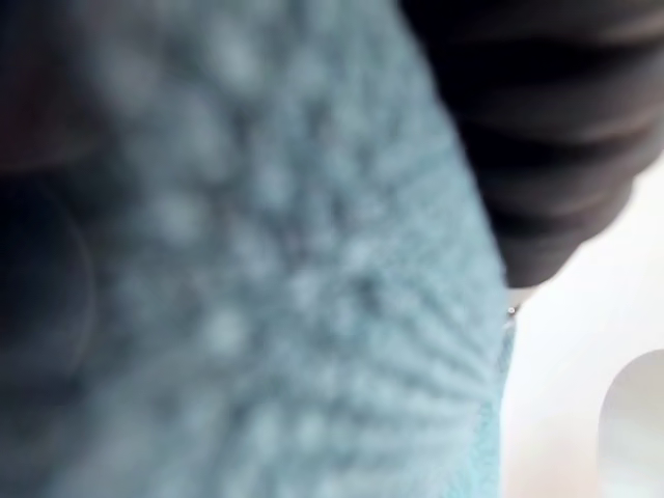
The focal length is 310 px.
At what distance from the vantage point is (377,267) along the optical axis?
0.073m

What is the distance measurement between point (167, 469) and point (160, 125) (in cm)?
7.5

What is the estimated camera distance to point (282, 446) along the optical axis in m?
0.076

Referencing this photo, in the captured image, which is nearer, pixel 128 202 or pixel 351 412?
pixel 128 202

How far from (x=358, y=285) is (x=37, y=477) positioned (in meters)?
0.076

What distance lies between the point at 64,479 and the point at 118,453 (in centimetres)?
1.0

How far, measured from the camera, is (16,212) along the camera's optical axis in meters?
0.036

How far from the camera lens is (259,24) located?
0.155 ft

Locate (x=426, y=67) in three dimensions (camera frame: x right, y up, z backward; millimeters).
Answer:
(21, 46, -75)

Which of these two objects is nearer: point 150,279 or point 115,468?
point 150,279

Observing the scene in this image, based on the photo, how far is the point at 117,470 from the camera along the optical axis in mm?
70

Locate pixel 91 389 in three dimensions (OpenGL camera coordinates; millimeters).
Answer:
(-29, -15, -37)

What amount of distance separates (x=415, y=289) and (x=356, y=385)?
2.7cm

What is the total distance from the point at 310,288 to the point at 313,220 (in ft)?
0.045

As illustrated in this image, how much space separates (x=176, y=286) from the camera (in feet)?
0.146

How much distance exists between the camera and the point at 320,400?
0.201ft

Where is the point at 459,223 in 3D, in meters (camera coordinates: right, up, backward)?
(0.034, 0.010, -0.090)

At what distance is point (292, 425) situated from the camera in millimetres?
62

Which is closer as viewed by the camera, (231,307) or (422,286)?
(231,307)

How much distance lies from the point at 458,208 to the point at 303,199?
0.049m

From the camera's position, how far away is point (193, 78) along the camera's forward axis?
4.5 cm
